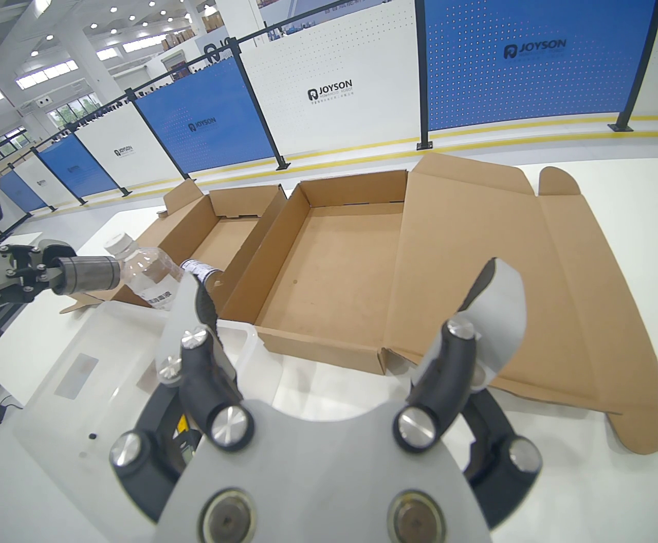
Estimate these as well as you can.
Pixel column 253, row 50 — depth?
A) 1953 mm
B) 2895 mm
A

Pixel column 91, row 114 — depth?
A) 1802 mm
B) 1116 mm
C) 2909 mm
C

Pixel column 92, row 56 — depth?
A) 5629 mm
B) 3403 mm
B

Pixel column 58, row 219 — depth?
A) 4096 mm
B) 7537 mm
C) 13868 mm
A

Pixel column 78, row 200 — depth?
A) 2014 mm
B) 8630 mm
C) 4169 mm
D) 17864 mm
C

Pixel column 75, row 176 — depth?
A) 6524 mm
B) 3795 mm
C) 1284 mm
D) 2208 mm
B

